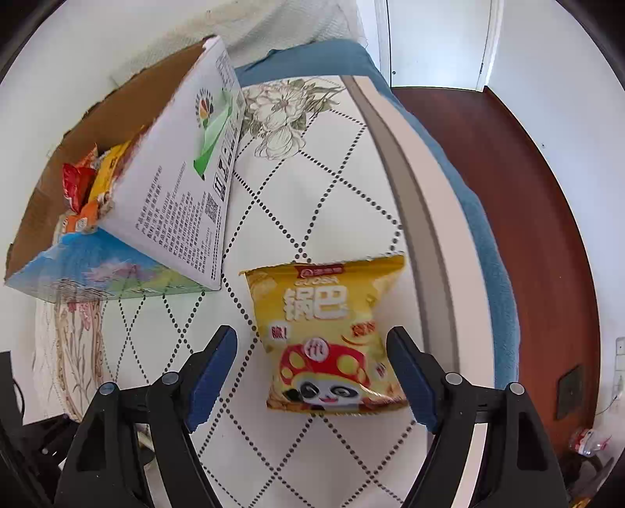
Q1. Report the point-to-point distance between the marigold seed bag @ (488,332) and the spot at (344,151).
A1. I don't see any marigold seed bag in this image.

Q2. Tell me the distance from the viewpoint to the yellow panda snack bag.
A2. approximately 10.5cm

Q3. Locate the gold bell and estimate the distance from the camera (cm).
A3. I can't see the gold bell here.

Q4. Point to the box, then give the depth in cm.
A4. (175,176), 11.4cm

Q5. please estimate depth for the spot at (475,266)
A5. approximately 12.2cm

